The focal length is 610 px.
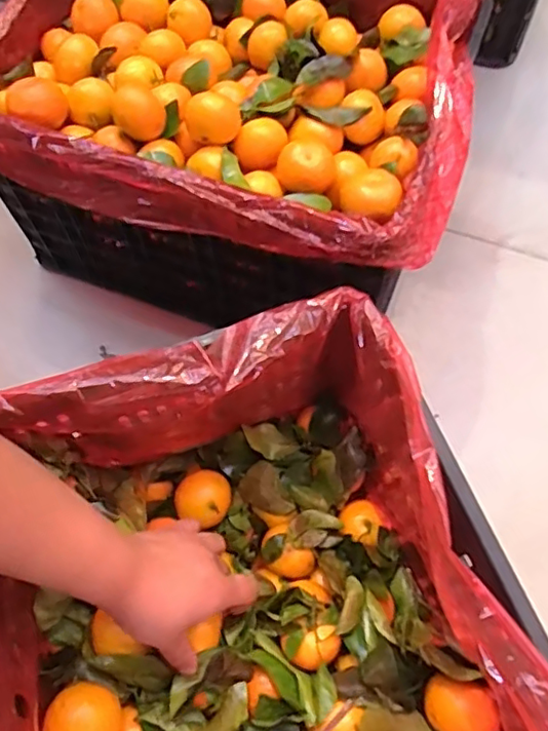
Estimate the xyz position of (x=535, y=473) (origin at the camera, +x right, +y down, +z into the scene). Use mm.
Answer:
(289, 120, 687)

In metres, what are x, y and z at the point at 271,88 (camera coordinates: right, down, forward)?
(-0.003, -0.264, 0.574)

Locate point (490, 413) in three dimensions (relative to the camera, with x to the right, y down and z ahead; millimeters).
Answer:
(249, 55, 712)

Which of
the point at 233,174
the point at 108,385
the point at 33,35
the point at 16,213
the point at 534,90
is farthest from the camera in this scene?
the point at 534,90

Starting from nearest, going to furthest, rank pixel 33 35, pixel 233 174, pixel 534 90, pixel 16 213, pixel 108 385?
pixel 108 385 → pixel 233 174 → pixel 33 35 → pixel 16 213 → pixel 534 90

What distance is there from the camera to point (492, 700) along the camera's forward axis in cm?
44.0

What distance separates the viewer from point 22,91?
0.560m

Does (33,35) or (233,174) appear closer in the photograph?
(233,174)

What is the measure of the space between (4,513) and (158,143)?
0.373 meters

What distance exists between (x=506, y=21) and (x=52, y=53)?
0.647 metres

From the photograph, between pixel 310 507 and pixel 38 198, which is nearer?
pixel 310 507

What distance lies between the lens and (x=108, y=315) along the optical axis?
2.534 ft

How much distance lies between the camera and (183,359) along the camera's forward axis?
445mm

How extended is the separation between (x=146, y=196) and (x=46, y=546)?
32.4cm

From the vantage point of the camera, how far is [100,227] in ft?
2.185

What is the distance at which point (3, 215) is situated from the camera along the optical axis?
2.708 ft

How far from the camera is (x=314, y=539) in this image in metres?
0.551

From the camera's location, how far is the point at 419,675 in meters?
0.470

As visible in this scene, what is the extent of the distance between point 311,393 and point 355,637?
0.225m

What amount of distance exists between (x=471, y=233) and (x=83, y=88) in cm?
51.1

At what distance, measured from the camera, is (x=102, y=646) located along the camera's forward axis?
444mm

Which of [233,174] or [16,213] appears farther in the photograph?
[16,213]

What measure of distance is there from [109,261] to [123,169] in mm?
211
